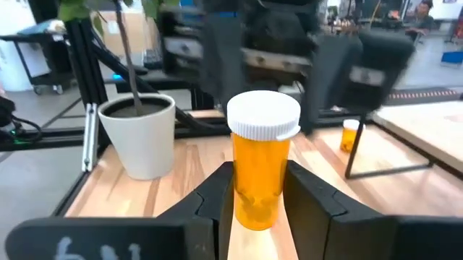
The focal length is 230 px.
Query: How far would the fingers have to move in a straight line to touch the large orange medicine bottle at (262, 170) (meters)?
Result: about 0.019 meters
